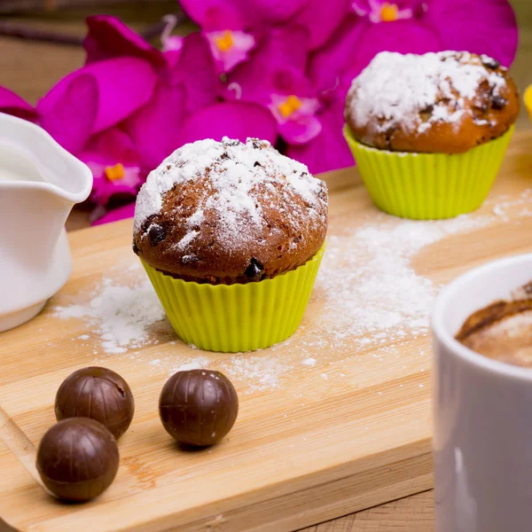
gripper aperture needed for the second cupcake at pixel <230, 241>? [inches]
2.8
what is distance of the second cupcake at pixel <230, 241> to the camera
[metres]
0.510
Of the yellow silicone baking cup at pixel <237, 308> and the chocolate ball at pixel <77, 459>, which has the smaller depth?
chocolate ball
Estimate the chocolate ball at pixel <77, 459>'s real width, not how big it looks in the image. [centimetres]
2.6
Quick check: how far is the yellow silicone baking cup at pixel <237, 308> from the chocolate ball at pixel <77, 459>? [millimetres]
110
